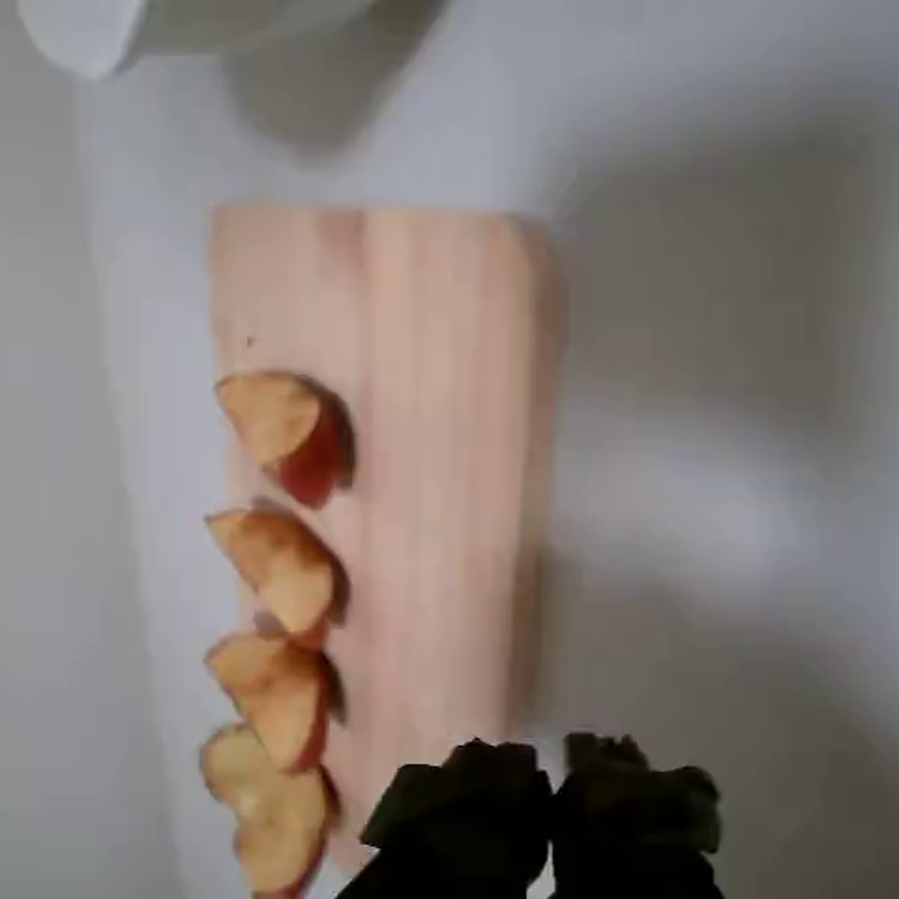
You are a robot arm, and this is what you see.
Question: What's the depth of the apple slice seen at (272, 547) in this frame in inches? Roughly is fine. Number only.
Answer: 6

